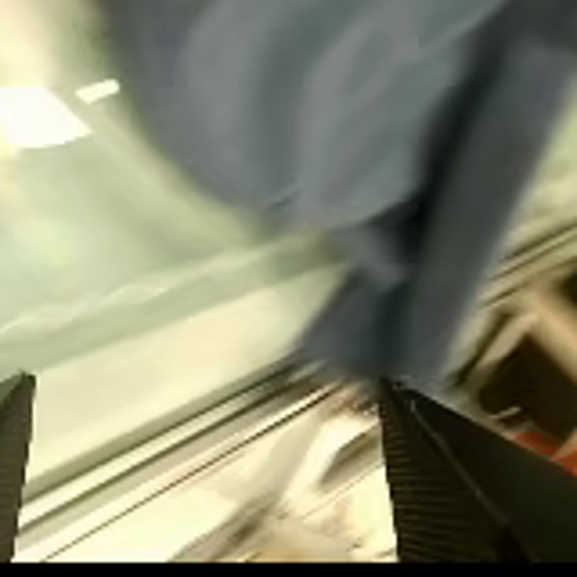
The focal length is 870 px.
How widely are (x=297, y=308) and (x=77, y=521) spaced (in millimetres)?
114

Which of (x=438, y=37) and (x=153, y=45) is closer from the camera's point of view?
(x=153, y=45)

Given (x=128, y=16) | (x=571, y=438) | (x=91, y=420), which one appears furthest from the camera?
(x=571, y=438)

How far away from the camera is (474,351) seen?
0.573m

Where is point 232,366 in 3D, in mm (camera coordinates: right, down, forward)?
(-21, 29, 327)

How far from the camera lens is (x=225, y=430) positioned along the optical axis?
1.173 feet

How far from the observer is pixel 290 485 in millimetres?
479

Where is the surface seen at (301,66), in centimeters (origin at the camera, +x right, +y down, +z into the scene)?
(0.3, -6.1, 23.8)

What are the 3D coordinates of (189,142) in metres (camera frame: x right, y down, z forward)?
(-0.025, -0.037, 0.220)

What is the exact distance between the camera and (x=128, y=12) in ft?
0.579

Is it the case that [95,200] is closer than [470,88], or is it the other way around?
[95,200]

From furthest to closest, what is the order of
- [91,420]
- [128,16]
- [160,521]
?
[160,521] > [91,420] > [128,16]

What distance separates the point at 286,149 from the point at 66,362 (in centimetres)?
9.0

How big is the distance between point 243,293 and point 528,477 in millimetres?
212

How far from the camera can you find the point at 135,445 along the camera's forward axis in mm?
303

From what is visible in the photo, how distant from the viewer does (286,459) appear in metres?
0.445

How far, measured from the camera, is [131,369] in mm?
269

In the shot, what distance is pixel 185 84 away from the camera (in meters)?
0.205

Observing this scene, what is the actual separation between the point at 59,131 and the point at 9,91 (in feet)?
0.061

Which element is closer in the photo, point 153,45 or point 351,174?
point 153,45

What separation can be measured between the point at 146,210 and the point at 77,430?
82mm

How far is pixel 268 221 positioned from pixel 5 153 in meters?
0.117

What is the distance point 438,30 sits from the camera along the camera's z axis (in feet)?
0.936
